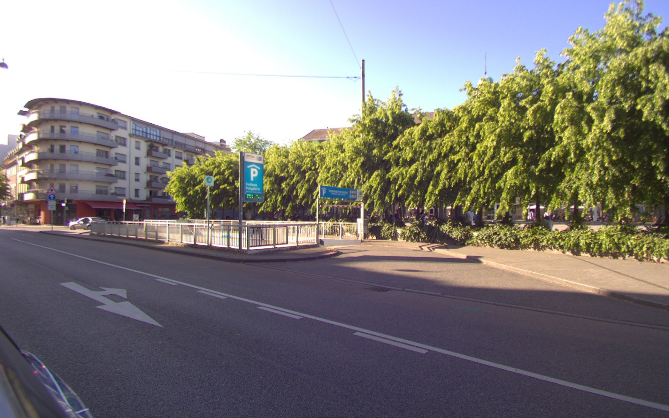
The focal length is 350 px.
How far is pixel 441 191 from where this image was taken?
16.3 m

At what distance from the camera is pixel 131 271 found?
953 centimetres

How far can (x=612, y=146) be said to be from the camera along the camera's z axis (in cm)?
1034

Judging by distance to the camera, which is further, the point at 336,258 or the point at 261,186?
the point at 261,186

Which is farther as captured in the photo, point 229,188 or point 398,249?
point 229,188

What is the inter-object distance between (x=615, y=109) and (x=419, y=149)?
8.20m

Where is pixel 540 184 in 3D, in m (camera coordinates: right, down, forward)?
(7.65, -0.82, 12.57)

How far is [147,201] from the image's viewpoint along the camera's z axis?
210 ft

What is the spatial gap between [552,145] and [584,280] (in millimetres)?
6442

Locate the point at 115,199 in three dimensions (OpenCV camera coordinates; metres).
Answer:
(-34.63, -1.28, 56.38)

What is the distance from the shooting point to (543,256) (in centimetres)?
1208

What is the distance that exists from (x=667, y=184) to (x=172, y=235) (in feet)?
64.0

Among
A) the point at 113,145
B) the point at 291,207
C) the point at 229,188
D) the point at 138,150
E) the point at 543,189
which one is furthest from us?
the point at 138,150

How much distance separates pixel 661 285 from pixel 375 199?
13221mm

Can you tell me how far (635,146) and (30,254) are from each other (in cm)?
2153

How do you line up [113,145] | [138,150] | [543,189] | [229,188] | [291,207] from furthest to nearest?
[138,150], [113,145], [229,188], [291,207], [543,189]

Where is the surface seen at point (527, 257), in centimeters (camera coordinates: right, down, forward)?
(674, 164, 1184)

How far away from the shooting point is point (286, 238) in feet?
49.0

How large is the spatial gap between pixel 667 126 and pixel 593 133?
1809 mm

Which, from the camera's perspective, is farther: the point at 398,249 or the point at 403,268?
the point at 398,249

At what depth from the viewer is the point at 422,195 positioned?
1735cm

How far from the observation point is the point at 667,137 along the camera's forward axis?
9.97 meters

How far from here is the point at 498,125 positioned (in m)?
13.6
